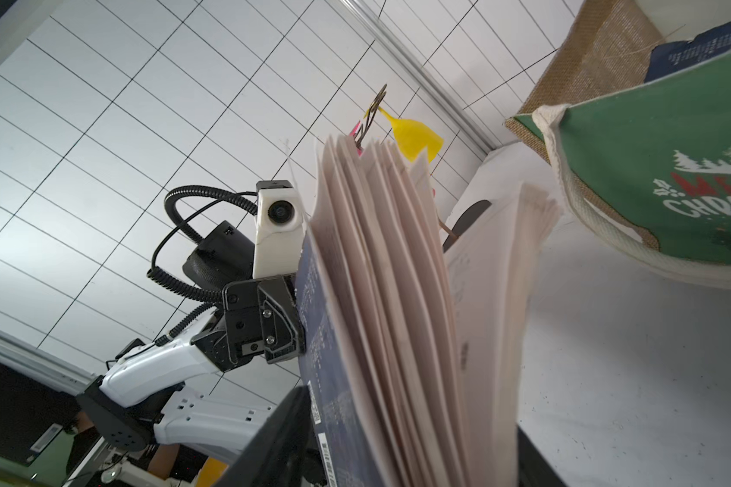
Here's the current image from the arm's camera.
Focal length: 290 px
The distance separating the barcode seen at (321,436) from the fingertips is 24 mm.
